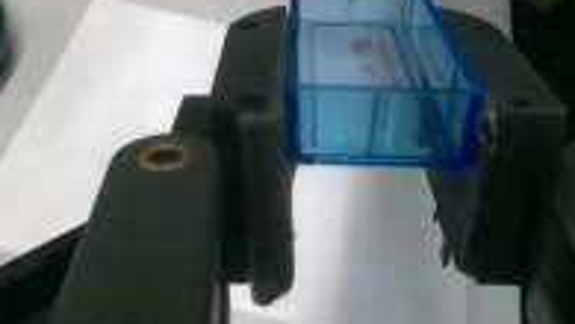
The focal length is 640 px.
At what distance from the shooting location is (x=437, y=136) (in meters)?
0.089

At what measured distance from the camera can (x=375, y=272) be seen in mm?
199

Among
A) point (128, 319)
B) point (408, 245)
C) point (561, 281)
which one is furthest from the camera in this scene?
point (408, 245)

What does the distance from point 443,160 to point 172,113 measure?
0.141 meters

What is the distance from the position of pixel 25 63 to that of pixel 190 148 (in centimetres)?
15.9

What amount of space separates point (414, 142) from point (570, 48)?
228 mm

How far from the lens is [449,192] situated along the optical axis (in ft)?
0.325

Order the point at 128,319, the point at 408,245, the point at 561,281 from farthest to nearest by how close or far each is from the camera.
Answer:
the point at 408,245 → the point at 561,281 → the point at 128,319

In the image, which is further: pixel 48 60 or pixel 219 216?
pixel 48 60

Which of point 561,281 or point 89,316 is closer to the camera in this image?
point 89,316

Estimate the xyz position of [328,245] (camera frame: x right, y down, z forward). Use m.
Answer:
(0.013, 0.026, 0.201)

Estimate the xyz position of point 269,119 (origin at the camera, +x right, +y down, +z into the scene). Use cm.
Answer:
(-0.2, -0.6, 8.3)

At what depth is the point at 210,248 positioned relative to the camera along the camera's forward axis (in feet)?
0.217

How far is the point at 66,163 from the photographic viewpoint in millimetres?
201

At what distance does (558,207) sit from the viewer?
8.0 centimetres

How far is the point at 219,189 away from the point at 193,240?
10mm

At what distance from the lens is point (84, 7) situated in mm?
235

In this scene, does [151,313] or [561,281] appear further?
[561,281]

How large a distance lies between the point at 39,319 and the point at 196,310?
0.99 inches

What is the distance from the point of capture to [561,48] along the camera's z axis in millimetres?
283

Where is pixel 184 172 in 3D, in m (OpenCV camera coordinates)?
(-0.012, 0.001, 0.078)

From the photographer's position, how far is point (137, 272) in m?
0.062

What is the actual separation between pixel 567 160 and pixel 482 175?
1.1cm
